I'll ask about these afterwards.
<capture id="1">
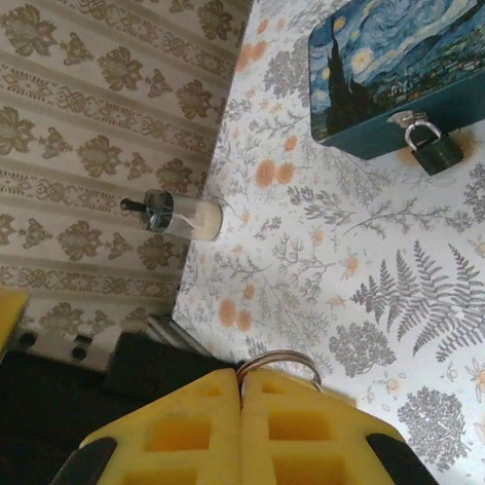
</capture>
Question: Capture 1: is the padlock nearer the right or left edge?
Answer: Right.

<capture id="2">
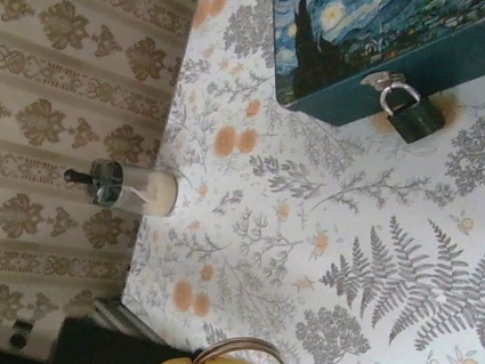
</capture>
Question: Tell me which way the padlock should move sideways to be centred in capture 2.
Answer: Left.

